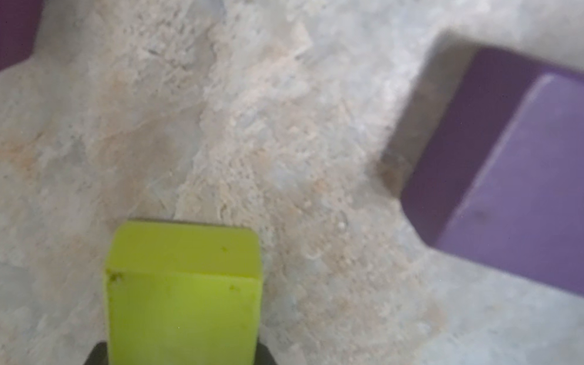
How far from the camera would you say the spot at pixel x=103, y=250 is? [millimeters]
82
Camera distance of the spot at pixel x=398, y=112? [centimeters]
7.4
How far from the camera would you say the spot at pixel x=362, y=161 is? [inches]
3.0
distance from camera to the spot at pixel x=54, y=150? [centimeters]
7.0
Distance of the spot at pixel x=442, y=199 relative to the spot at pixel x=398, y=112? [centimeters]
1.5
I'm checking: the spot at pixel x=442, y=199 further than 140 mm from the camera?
No.
